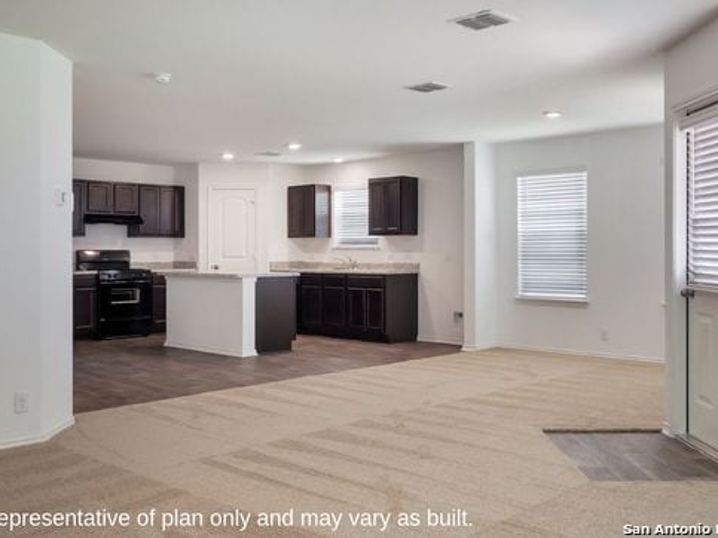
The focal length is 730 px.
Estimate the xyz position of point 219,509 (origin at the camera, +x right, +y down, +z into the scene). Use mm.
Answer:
(-656, 1129, 3455)

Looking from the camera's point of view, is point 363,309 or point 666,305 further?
point 363,309

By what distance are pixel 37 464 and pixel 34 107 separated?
2.25 m

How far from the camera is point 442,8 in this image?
421 centimetres

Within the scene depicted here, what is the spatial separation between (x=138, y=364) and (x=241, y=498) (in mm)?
4751

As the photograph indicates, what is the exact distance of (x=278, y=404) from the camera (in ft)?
19.0

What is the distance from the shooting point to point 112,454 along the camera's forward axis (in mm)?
4439

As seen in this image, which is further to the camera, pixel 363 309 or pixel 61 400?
pixel 363 309

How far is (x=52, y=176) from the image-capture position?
500 cm

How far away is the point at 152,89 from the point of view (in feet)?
20.6

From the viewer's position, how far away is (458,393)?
6.23 meters

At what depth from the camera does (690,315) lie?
4.71 m

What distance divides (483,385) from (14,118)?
4309 mm

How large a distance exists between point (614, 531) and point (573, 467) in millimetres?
999

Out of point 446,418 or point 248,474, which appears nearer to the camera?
point 248,474

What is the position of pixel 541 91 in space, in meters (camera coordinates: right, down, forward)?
(1.60, -1.55, 6.32)

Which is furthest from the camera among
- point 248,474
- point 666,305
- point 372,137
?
point 372,137

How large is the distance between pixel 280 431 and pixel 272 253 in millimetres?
6778

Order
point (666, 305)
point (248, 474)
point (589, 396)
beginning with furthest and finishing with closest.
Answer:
1. point (589, 396)
2. point (666, 305)
3. point (248, 474)

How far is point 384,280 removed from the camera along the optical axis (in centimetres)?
973

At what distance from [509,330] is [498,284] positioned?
60 cm

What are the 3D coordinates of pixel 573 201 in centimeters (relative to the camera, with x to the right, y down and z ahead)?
(257, -81, 867)

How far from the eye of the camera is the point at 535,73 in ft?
18.7
